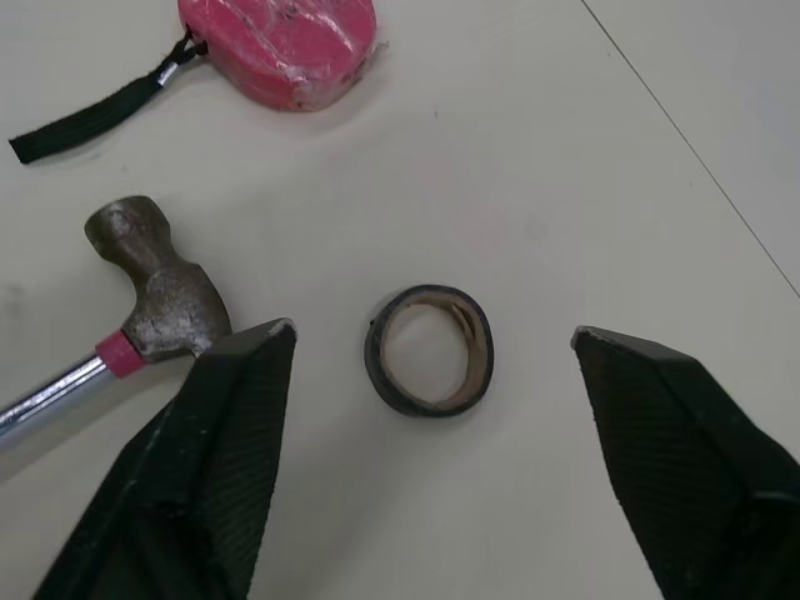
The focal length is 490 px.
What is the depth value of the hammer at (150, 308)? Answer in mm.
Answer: 130
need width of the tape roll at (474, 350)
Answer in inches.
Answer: 1.6
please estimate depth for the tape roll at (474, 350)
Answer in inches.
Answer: 6.4
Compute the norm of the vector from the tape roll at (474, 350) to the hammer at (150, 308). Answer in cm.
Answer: 9.8
